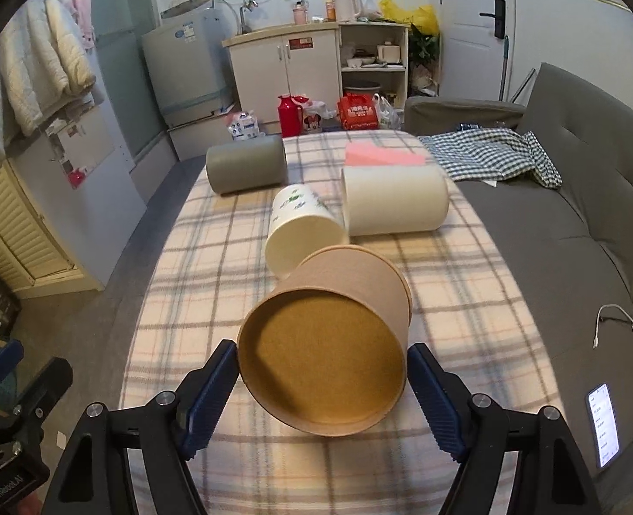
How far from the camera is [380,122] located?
1.609 m

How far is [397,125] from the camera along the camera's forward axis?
1624 millimetres

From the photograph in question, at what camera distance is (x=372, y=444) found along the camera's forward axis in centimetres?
14.8

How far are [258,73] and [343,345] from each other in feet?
6.267

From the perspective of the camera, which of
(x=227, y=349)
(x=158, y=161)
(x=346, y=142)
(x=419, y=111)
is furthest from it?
(x=158, y=161)

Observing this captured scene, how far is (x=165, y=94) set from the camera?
4.582 ft

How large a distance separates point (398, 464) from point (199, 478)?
14.6cm

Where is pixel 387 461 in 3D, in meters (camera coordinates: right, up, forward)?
(0.047, -0.136, 0.138)

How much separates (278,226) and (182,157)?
2.011 meters

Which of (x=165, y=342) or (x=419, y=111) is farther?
(x=419, y=111)

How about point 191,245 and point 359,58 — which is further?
point 359,58

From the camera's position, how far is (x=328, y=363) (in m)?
0.104

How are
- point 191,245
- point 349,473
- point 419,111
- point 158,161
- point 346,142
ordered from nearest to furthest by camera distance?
point 349,473 < point 191,245 < point 346,142 < point 419,111 < point 158,161

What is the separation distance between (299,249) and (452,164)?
28.30 inches

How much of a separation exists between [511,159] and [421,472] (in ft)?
2.970

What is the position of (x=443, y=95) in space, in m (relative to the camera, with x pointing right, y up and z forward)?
(0.982, 1.297, 1.671)

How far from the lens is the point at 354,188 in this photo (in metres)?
0.232

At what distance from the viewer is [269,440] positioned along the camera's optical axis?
6.15 inches

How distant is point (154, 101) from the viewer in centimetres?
142.9

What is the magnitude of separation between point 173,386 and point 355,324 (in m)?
0.181

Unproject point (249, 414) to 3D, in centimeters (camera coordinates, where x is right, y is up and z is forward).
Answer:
(-5.0, -11.5, 17.0)

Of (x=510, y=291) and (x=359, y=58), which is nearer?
(x=510, y=291)

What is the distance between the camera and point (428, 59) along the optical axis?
4.854 feet
